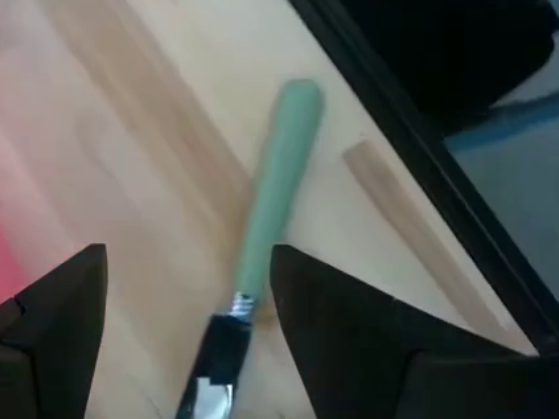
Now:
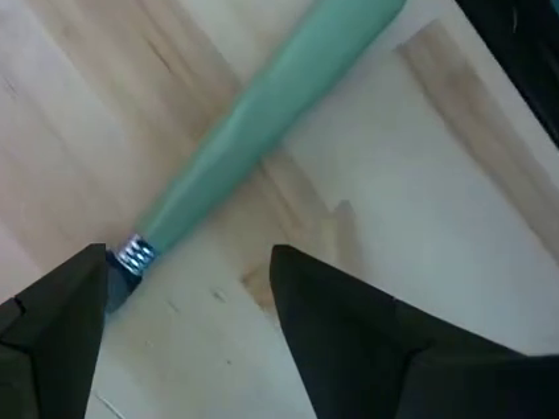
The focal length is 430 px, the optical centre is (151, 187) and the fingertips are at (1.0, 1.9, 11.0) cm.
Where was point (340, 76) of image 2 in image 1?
[302, 167]
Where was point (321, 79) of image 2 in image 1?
[295, 172]
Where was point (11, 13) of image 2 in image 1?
[97, 110]
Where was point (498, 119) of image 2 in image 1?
[410, 206]
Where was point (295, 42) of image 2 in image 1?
[278, 148]
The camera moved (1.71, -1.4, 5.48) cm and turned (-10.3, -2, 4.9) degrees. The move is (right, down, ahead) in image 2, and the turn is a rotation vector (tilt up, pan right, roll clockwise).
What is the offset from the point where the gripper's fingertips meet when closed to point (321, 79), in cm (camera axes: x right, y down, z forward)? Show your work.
Match in image 1: (295, 172)
Lens distortion: small, but the point shifts too little to triangulate reliably
Depth ≈ 10.7 cm
Right of the camera = (x - centre x) * depth / focal length = (321 - 151) * 10.7 / 430 = 4.2 cm
Down from the camera = (y - centre y) * depth / focal length = (79 - 187) * 10.7 / 430 = -2.7 cm
From the fingertips = (right, down, depth) - fingertips = (4.2, -2.7, 10.7) - (1.0, 1.9, 11.0) = (3.2, -4.6, -0.3) cm
Between the fingers? no
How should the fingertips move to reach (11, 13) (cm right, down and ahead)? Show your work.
Match in image 1: (97, 110)
Lens distortion: small
Without the rotation = (97, 110) rotated by (10.3, 2, -4.9) degrees = (100, 32)
Shift in x = 100 - 11 = 89 px
Pixels from centre = 100 - 151 = -51 px
Depth = (focal length * move right - pixels from centre * move ahead) / shift = (430 * 1.71 - (-51) * 5.48) / 89 = (735.3 - (-279.48)) / 89 = 1014.78 / 89 = 11.4 cm
Right of the camera = (x - centre x) * depth / focal length = (11 - 151) * 11.4 / 430 = -3.7 cm
Down from the camera = (y - centre y) * depth / focal length = (13 - 187) * 11.4 / 430 = -4.6 cm
From the fingertips = (right, down, depth) - fingertips = (-3.7, -4.6, 11.4) - (1.0, 1.9, 11.0) = (-4.7, -6.5, 0.4) cm
Between the fingers? no
